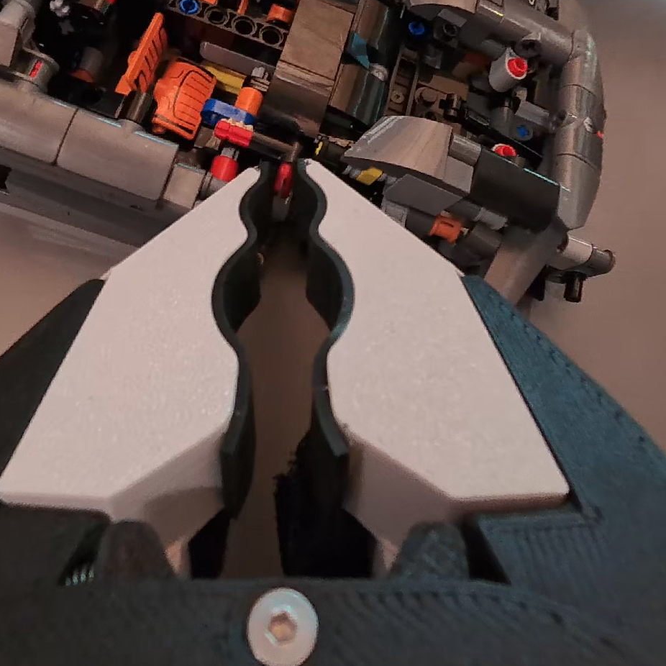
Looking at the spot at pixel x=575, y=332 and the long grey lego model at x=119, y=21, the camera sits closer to the long grey lego model at x=119, y=21.
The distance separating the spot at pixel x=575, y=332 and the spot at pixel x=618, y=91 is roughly one hundred five millimetres.
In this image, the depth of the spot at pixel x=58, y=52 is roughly one hundred thirty-one millimetres.
